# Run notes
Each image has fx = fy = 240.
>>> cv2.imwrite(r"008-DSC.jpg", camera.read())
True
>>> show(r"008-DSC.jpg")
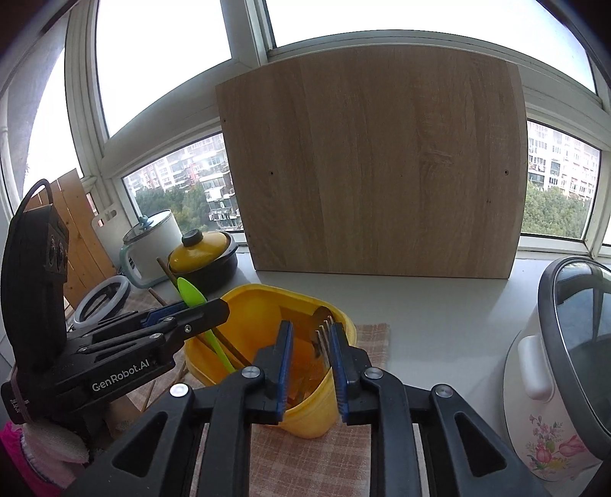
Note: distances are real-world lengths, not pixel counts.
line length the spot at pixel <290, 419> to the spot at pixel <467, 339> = 0.29 m
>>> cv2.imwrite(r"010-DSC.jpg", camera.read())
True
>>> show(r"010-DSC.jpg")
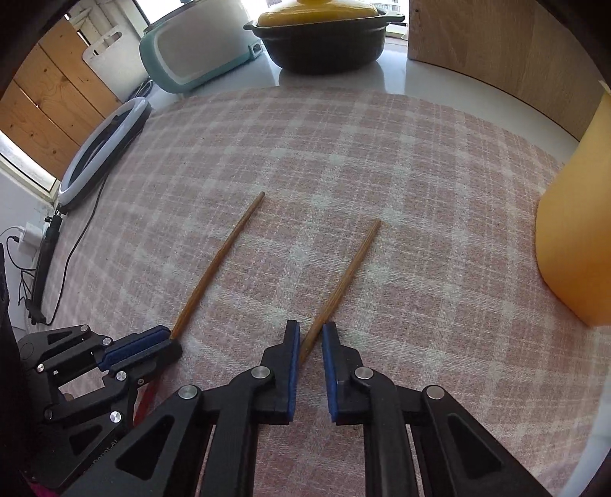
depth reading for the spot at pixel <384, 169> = 0.15 m
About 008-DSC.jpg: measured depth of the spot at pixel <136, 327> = 0.14 m
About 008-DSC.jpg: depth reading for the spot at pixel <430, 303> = 0.36 m
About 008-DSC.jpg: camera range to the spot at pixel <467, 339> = 0.28 m
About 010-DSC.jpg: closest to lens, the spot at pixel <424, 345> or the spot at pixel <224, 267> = the spot at pixel <424, 345>
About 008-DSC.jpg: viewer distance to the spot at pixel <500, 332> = 0.27 m
